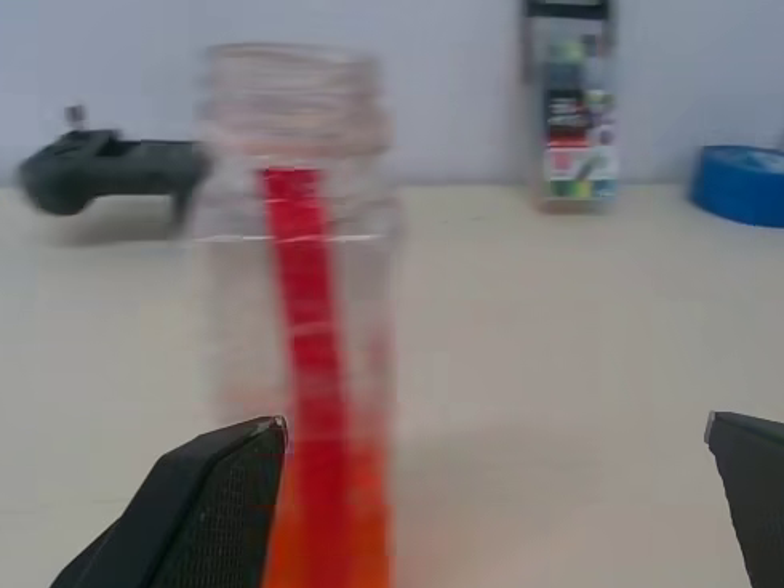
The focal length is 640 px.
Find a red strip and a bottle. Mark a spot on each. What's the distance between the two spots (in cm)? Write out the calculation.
Red strip: at (304, 263), depth ≈ 13.6 cm
Bottle: at (296, 209), depth ≈ 13.2 cm
Gap in the image plane ≈ 1.1 cm
Depth gap = 13.6 - 13.2 = 0.4 cm
Distance = sqrt(gap in the image plane^2 + depth gap^2) = sqrt(1.1^2 + 0.4^2) = 1.2 cm
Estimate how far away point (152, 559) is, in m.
0.062
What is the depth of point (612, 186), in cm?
53.1
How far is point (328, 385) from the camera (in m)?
0.147
